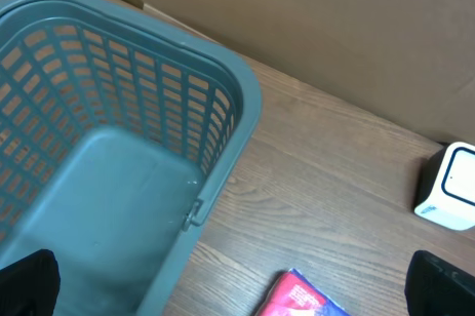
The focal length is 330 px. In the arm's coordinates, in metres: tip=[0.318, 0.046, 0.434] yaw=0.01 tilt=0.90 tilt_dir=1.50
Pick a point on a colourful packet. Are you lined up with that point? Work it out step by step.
Colourful packet: pixel (298, 313)
Where the gripper would land if lowered straight down: (192, 301)
Error right in the picture ≈ 0.139 m
Error up in the picture ≈ -0.014 m
Picture right, in the arm's axes = (cos(yaw), sin(yaw)) = (cos(0.01), sin(0.01)) = (1.000, 0.010)
Picture up, in the arm's axes = (-sin(yaw), cos(yaw)) = (-0.010, 1.000)
Move = error right * picture right + error up * picture up = 0.139 * (1.000, 0.010) + (-0.014) * (-0.010, 1.000) = (0.139, -0.013) m
Target = tip + move = (0.318, 0.046) + (0.139, -0.013) = (0.457, 0.033) m
Distance to move = sqrt(0.139^2 + (-0.013)^2) = 0.140 m
Lined up (within 0.02 m)? 0.140 >= 0.02, so no
